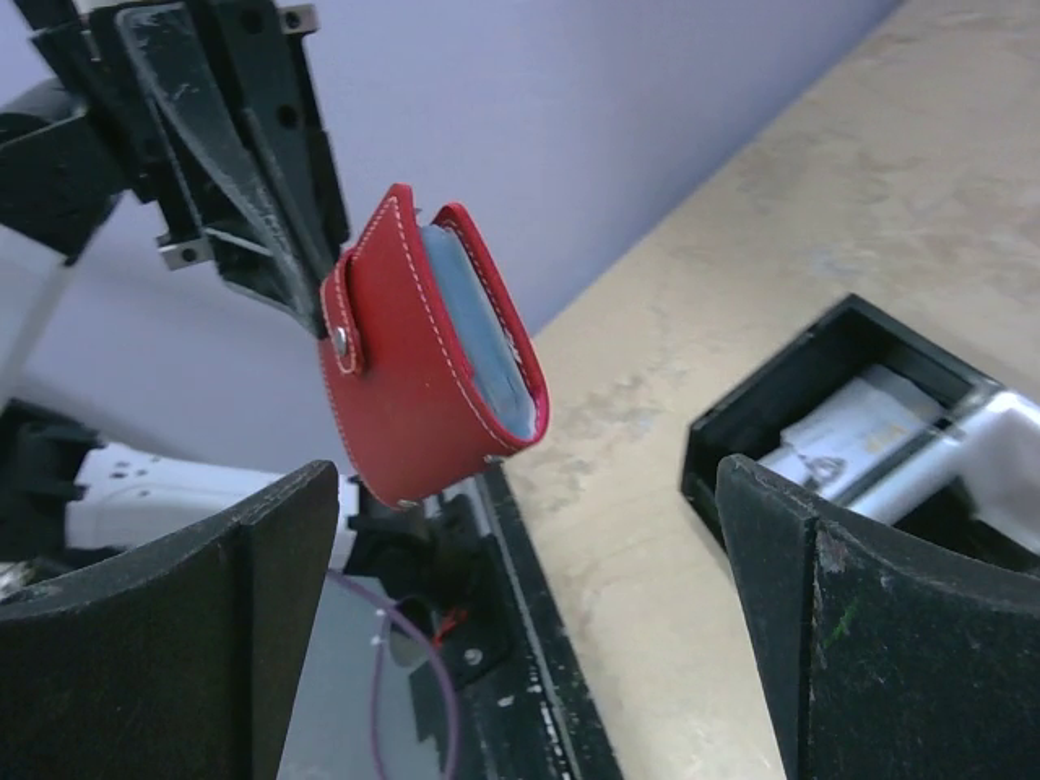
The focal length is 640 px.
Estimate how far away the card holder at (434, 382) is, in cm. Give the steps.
Real span: about 7.6 cm
Edges: (362, 234), (474, 471)
Span in pixels = sqrt((474 - 362)^2 + (471 - 234)^2) = 262 px
Distance from the camera = focal length * real span / span in pixels = 640 * 7.6 / 262 = 18.6 cm
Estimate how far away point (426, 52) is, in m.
0.62
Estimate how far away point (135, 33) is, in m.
0.21
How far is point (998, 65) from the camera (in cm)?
54.6
